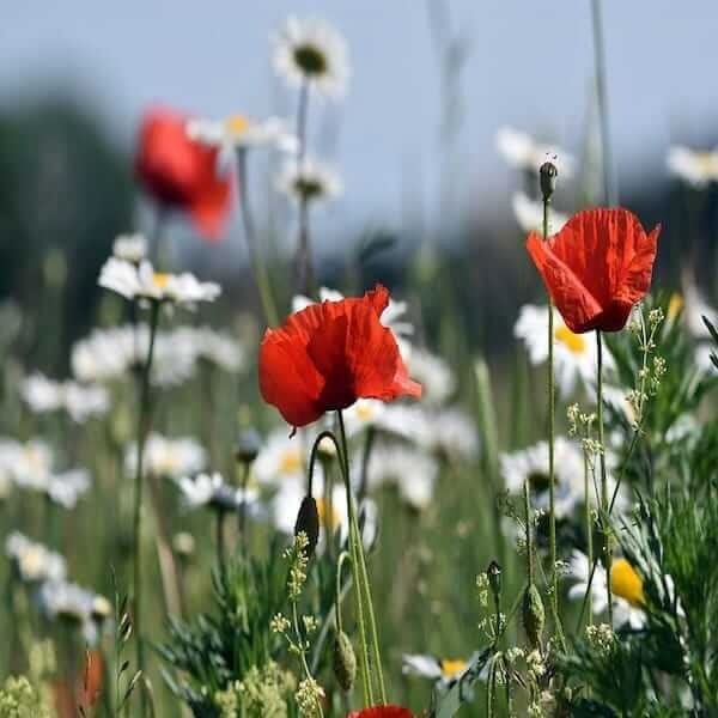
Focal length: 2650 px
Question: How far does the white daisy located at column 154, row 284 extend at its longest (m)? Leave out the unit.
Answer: 0.05

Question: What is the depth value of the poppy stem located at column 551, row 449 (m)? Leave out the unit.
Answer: 0.85

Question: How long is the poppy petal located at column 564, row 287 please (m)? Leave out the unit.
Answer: 0.04

